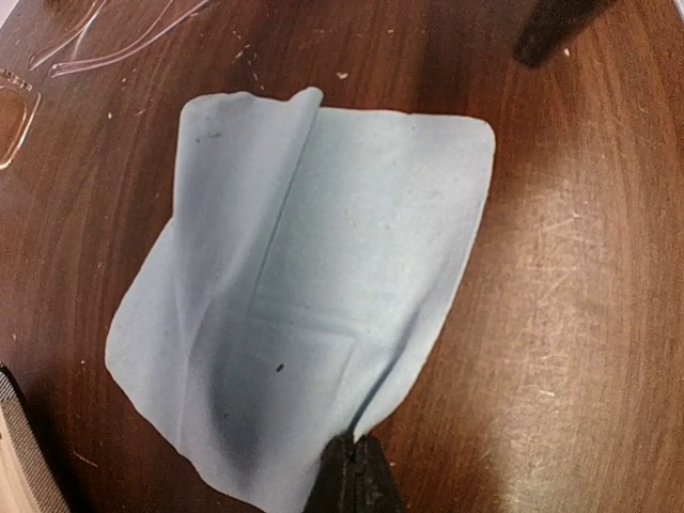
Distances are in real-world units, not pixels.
Find the distance between the point at (x=416, y=363) and the point at (x=550, y=202). Answer in a sentence. -> The point at (x=416, y=363) and the point at (x=550, y=202) sit about 0.063 m from each other.
Find the distance between the point at (x=204, y=325) and the point at (x=274, y=196). Answer in a sentence. -> The point at (x=204, y=325) and the point at (x=274, y=196) sit about 0.047 m from each other.
Find the distance between the point at (x=348, y=466) and the point at (x=268, y=484). Answer in a sentence. -> The point at (x=348, y=466) and the point at (x=268, y=484) sit about 0.037 m from each other.
Taking the point at (x=348, y=466) as the reference, how far behind it is the point at (x=347, y=332) in depth? Answer in a sentence. -> Behind the point at (x=348, y=466), at a greater camera distance, sits the point at (x=347, y=332), by 0.021 m.
How far into the scene is the point at (x=268, y=484), counting from the camera? Answer in a sentence. -> The z-distance from the camera to the point at (x=268, y=484) is 0.098 m.
Checking: how far is the point at (x=550, y=202) from my camera right now? Answer in a sentence. -> Seen from the camera, the point at (x=550, y=202) lies at a depth of 0.097 m.
